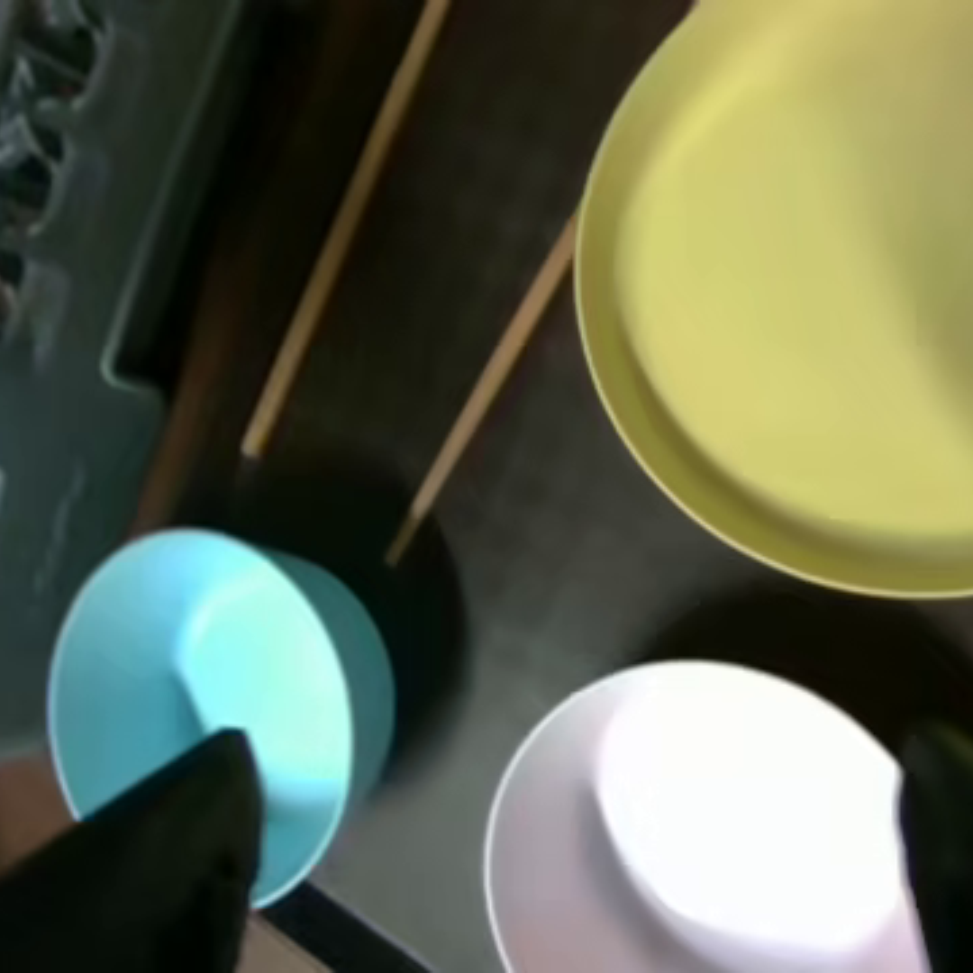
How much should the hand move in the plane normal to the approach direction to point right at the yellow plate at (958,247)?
Right: 10.9 centimetres, then up: 3.0 centimetres
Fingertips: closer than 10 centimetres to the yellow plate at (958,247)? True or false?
False
